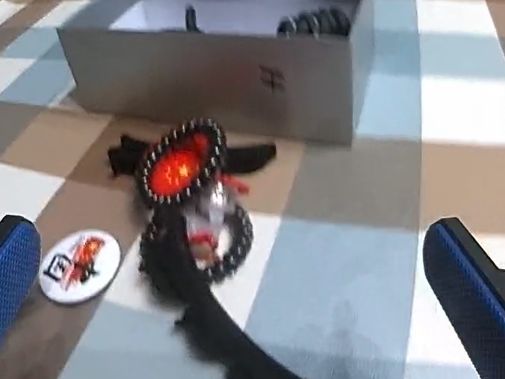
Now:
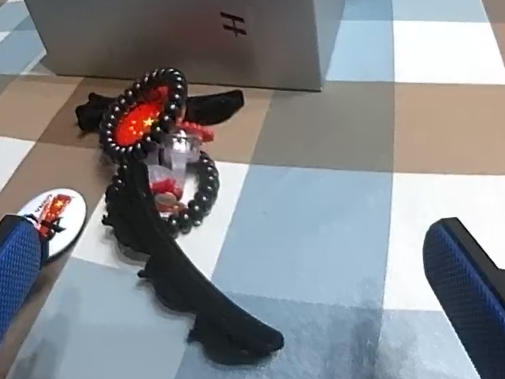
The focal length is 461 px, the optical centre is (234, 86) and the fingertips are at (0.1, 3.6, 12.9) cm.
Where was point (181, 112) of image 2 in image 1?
[219, 165]
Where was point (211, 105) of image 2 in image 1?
[244, 156]
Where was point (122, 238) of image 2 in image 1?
[156, 283]
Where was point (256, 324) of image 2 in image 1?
[286, 372]
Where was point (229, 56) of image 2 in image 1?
[263, 107]
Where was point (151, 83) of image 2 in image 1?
[188, 132]
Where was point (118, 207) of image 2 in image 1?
[153, 254]
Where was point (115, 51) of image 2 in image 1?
[149, 95]
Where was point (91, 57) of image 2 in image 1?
[124, 99]
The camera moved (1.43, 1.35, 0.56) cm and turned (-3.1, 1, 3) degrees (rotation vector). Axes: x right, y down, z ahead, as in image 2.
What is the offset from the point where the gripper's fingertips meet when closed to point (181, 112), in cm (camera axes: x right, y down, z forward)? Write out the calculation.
Match in image 1: (219, 165)
Lens distortion: small
With the camera's turn undone = (219, 165) rotated by (3.1, -1, -3) degrees = (215, 140)
Shift in x = 215 − 181 = 34 px
Pixels from centre = 215 − 234 = -19 px
Depth = (focal length × move right − pixels from centre × move ahead) ÷ shift = (461 × 1.43 − (-19) × 0.56) ÷ 34 = (659.23 − (-10.64)) ÷ 34 = 669.87 ÷ 34 = 19.7 cm
Right of the camera = (x − centre x) × depth ÷ focal length = (181 − 234) × 19.7 ÷ 461 = -2.3 cm
Down from the camera = (y − centre y) × depth ÷ focal length = (112 − 86) × 19.7 ÷ 461 = 1.1 cm
Offset = (right, down, depth) − fingertips = (-2.3, 1.1, 19.7) − (0.1, 3.6, 12.9) = (-2.4, -2.5, 6.8) cm
Between the fingers? no
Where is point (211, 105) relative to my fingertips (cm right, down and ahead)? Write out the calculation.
Match in image 1: (244, 156)
Lens distortion: small
With the camera's turn undone = (244, 156) rotated by (3.1, -1, -3) degrees = (239, 130)
Shift in x = 239 − 211 = 28 px
Pixels from centre = 239 − 234 = 5 px
Depth = (focal length × move right − pixels from centre × move ahead) ÷ shift = (461 × 1.43 − 5 × 0.56) ÷ 28 = (659.23 − 2.8) ÷ 28 = 656.43 ÷ 28 = 23.4 cm
Right of the camera = (x − centre x) × depth ÷ focal length = (211 − 234) × 23.4 ÷ 461 = -1.2 cm
Down from the camera = (y − centre y) × depth ÷ focal length = (105 − 86) × 23.4 ÷ 461 = 1.0 cm
Offset = (right, down, depth) − fingertips = (-1.2, 1.0, 23.4) − (0.1, 3.6, 12.9) = (-1.3, -2.6, 10.5) cm
Between the fingers? no
